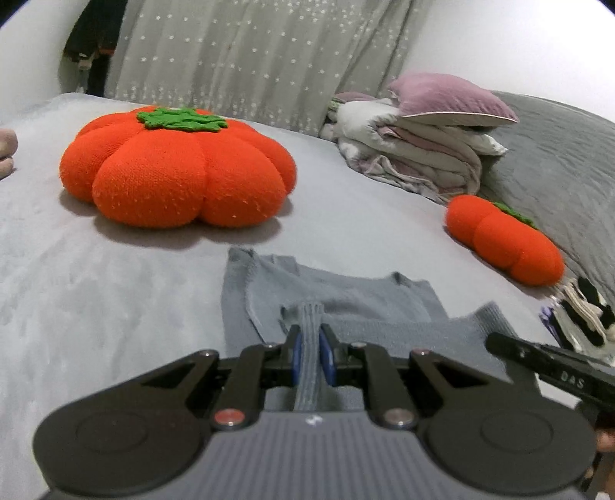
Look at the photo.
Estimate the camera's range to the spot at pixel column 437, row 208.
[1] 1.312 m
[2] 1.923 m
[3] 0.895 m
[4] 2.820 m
3
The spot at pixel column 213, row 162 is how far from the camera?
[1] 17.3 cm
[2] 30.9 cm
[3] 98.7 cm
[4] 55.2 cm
2
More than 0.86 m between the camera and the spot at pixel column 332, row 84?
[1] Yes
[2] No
1
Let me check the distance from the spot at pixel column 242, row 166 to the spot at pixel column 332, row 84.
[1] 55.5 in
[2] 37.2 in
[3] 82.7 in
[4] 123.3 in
3
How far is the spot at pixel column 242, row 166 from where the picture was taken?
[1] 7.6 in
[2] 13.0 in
2
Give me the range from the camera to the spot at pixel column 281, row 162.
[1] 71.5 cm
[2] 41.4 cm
2
